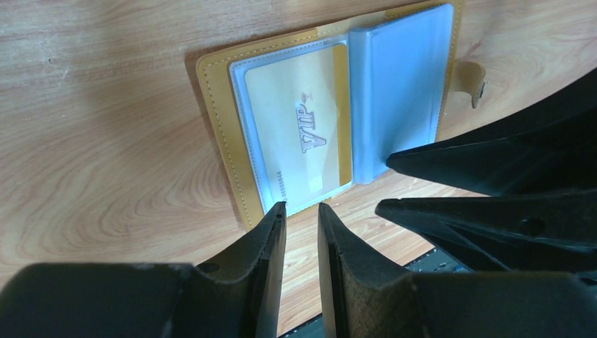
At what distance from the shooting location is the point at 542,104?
0.460 feet

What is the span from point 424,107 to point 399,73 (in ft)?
0.122

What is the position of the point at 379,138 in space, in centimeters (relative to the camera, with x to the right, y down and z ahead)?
(4.6, -2.0, 18.5)

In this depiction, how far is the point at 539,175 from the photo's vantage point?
14.9 cm

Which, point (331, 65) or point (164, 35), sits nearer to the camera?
point (164, 35)

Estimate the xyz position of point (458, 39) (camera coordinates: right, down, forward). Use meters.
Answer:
(0.101, -0.086, 0.196)

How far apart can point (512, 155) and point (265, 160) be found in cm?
12.2

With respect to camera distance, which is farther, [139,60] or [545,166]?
[545,166]

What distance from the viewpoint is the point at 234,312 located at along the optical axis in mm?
47

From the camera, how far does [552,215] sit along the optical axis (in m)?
0.114

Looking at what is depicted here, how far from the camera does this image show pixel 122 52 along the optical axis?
112 mm

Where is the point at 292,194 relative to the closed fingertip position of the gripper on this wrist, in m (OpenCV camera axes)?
(-0.005, -0.004, 0.027)

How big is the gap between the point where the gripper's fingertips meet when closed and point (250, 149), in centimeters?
3.8

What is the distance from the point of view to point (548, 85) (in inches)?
11.19

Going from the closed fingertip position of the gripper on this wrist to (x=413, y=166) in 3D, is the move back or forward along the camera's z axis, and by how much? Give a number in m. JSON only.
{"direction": "forward", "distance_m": 0.039}

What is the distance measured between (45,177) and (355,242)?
12.1 cm

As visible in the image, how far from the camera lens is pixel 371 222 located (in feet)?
0.801

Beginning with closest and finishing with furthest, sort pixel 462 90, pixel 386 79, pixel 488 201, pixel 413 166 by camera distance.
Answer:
pixel 488 201 < pixel 386 79 < pixel 413 166 < pixel 462 90

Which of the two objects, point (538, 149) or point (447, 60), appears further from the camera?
point (447, 60)

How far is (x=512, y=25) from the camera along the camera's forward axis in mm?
216

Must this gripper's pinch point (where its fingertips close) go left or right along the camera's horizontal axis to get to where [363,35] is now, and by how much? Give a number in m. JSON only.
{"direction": "right", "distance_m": 0.031}

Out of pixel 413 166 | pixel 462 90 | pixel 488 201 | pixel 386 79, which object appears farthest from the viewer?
pixel 462 90

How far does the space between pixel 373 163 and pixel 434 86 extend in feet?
0.205

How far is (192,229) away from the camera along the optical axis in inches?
6.43

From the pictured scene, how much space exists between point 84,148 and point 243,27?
8.1cm

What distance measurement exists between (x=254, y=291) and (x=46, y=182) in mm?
120

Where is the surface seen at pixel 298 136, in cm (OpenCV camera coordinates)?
(-0.3, -1.8, 16.0)
